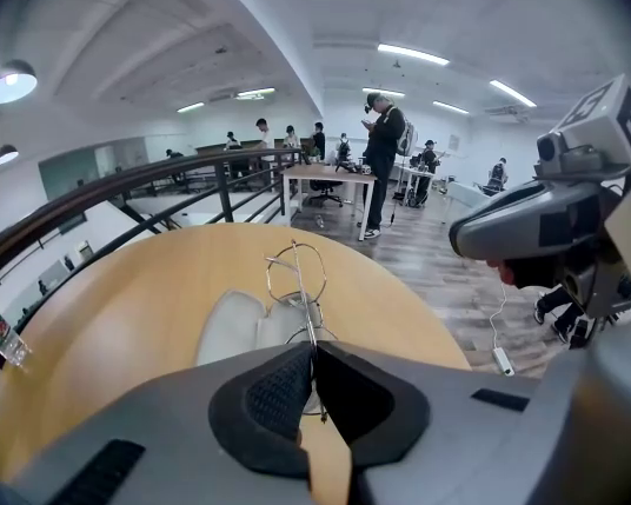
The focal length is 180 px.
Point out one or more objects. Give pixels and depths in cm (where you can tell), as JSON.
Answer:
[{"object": "glasses", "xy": [294, 274]}, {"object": "case", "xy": [238, 324], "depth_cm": 21.7}]

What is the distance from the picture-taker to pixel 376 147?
1786 millimetres

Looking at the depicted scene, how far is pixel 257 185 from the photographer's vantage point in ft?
13.39

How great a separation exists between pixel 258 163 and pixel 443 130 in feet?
19.60

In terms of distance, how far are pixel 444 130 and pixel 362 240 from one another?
5.92m

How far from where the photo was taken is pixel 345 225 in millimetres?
2476

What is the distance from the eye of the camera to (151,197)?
369.8cm

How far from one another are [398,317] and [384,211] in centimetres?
319.7

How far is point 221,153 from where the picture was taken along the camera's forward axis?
98.9 centimetres

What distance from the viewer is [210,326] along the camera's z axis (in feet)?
0.62

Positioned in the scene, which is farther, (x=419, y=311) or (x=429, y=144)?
(x=429, y=144)

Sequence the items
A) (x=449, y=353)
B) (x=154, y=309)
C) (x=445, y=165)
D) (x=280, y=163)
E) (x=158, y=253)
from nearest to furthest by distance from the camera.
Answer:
(x=449, y=353)
(x=154, y=309)
(x=158, y=253)
(x=280, y=163)
(x=445, y=165)

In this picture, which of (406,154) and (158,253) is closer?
(158,253)

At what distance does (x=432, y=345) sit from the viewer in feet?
0.74

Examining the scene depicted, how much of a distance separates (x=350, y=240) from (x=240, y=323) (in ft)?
6.49

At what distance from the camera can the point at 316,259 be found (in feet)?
1.33

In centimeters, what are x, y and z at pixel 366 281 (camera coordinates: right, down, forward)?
(10.3, 6.0, 34.9)

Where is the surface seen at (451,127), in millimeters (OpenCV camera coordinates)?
(4575, -4188, 4378)
